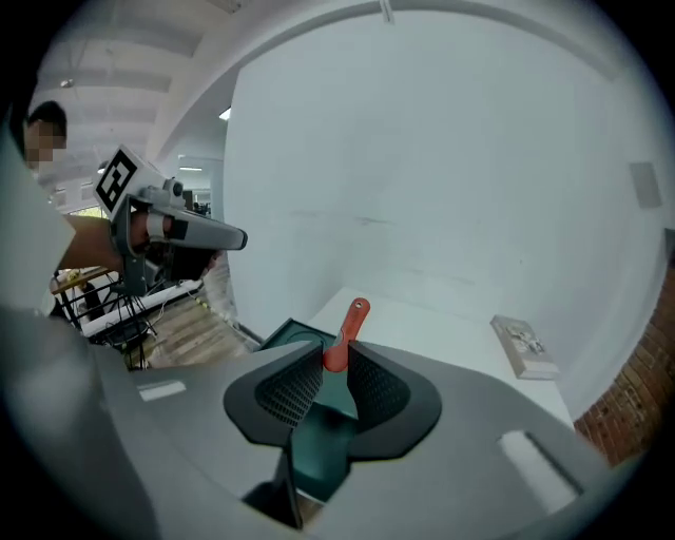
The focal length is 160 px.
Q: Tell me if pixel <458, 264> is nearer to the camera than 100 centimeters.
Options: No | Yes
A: Yes
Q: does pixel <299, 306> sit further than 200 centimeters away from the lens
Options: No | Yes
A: No
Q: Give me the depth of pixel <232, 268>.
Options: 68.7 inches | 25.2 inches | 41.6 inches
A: 41.6 inches
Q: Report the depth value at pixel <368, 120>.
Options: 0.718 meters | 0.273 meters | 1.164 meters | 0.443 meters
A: 0.443 meters
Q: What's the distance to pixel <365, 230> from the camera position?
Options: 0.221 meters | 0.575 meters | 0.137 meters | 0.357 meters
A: 0.575 meters
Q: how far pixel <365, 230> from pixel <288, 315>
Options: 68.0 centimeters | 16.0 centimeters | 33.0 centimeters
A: 68.0 centimeters
